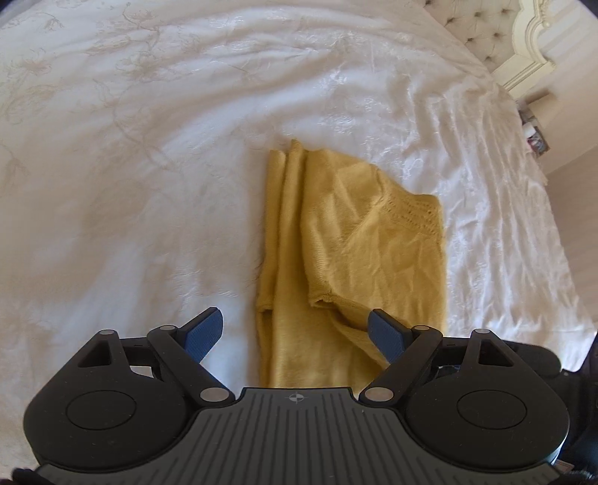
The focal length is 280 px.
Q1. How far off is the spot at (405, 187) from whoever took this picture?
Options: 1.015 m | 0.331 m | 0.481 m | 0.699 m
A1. 0.331 m

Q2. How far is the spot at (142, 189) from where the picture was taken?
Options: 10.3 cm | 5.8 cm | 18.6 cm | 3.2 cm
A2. 18.6 cm

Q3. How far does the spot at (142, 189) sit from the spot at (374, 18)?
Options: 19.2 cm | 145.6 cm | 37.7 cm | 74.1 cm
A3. 74.1 cm

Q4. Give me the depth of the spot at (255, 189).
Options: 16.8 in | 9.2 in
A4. 9.2 in

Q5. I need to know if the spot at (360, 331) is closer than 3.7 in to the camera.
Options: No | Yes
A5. No

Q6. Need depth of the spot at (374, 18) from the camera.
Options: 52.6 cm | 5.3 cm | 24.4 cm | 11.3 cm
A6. 52.6 cm

